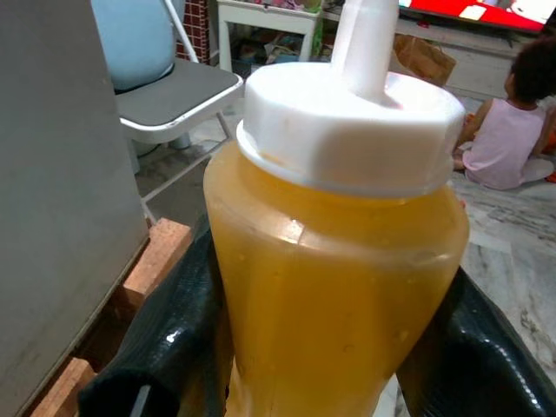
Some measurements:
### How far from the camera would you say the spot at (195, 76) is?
0.980 meters or so.

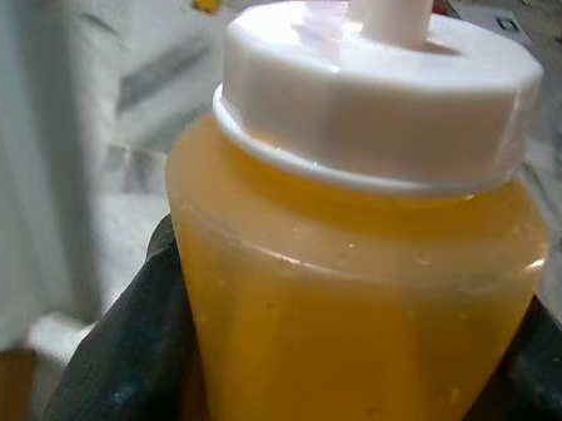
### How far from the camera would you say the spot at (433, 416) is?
0.061 meters or so.

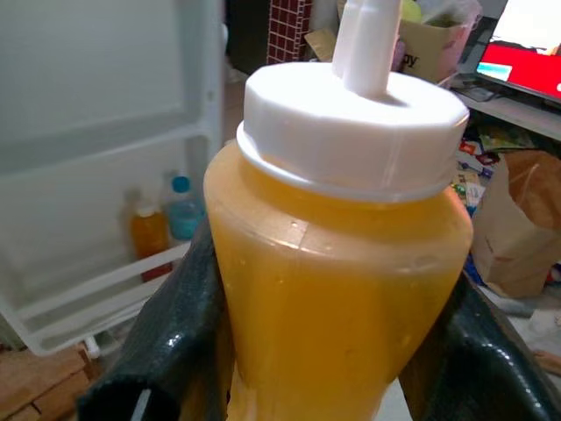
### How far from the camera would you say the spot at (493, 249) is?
1.006 meters or so.

